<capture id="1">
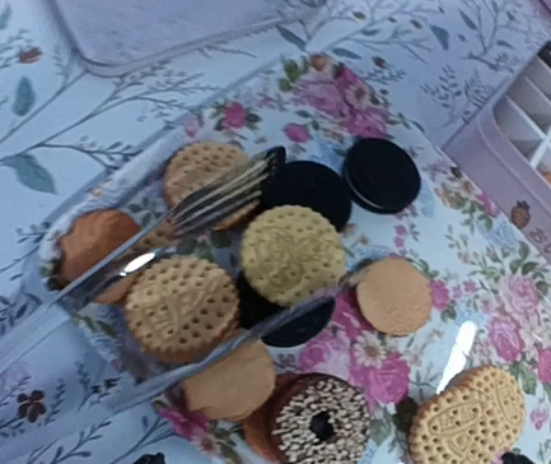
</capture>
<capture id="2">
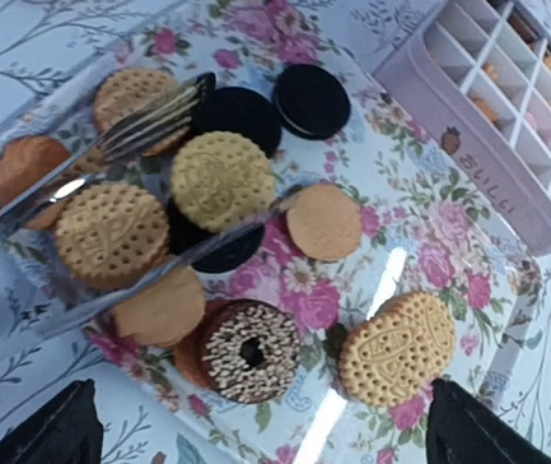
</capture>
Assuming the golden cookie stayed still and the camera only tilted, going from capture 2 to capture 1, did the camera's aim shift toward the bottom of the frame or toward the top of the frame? toward the top of the frame
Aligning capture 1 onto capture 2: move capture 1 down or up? up
